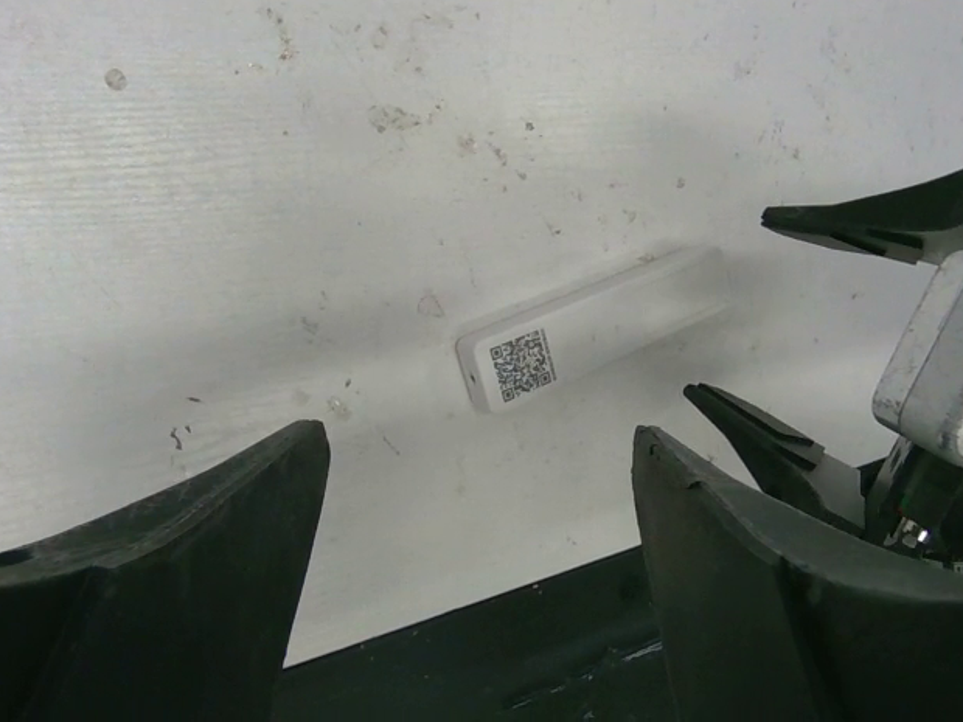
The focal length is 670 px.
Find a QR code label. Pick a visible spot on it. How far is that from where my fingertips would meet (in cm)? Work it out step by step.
Where the fingertips would meet: pixel (477, 434), depth ≈ 14.9 cm
QR code label: pixel (521, 357), depth ≈ 29.7 cm
Forward = object depth - fingertip depth = 29.7 - 14.9 = 14.8 cm
Right of the fingertips ≈ 1.4 cm
Down from the fingertips ≈ -1.7 cm
Distance = √(forward² + right² + down²) = √(14.8² + 1.4² + (-1.7)²) = 15.0 cm
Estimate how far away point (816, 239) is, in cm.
26.4
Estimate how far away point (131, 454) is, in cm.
24.9
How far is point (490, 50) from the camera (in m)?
0.30
